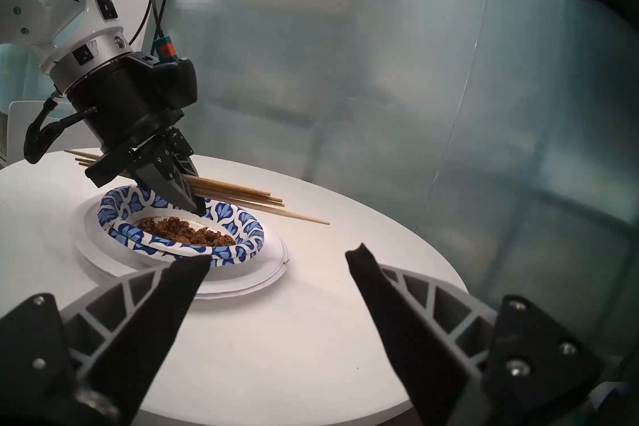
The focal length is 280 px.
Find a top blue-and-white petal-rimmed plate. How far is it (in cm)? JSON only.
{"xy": [124, 204], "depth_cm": 30.5}
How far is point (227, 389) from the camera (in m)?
0.177
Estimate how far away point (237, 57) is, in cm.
112.0
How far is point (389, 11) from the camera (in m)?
0.884
